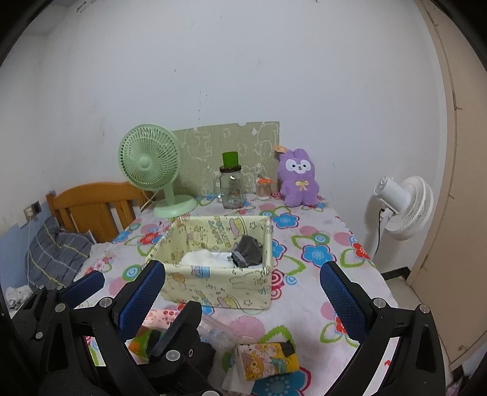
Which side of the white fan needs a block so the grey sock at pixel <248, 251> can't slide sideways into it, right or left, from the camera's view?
left

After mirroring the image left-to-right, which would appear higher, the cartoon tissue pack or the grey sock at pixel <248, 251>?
the grey sock

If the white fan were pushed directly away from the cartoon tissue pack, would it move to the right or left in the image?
right

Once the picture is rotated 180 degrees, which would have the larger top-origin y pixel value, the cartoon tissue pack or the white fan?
the white fan

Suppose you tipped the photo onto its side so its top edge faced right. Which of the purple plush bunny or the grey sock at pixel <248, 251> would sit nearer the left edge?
the grey sock

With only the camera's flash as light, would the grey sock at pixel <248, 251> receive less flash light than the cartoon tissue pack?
yes

